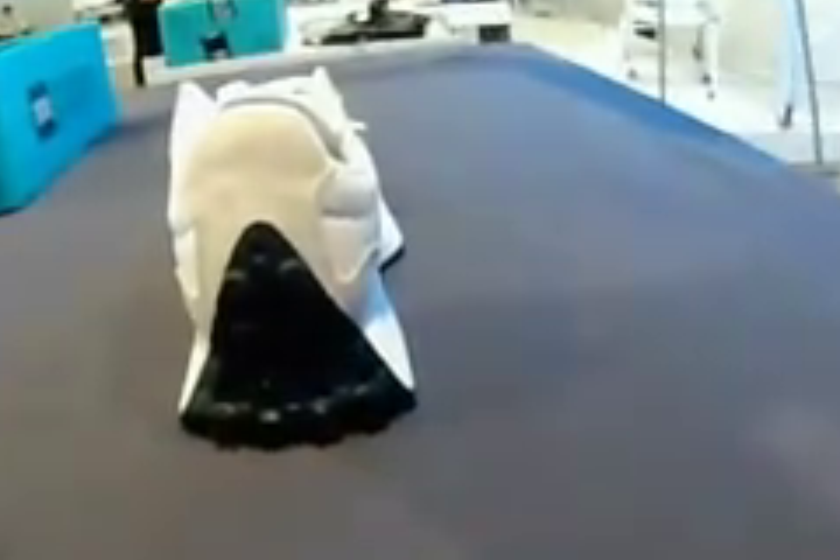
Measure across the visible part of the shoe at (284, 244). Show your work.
Actual span ≈ 13.2 cm
Edges: (272, 82), (299, 441)
Span in pixels = sqrt((299 - 272)^2 + (441 - 82)^2) = 360 px
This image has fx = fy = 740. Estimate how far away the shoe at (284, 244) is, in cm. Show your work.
Distance from the camera = focal length * actual span / span in pixels = 740 * 13.2 / 360 = 27.1 cm
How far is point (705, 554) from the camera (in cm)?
20.1
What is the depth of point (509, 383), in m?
0.29
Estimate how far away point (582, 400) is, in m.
0.28
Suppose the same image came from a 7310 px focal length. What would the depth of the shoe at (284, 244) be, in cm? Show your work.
Distance from the camera = focal length * actual span / span in pixels = 7310 * 13.2 / 360 = 268.0 cm
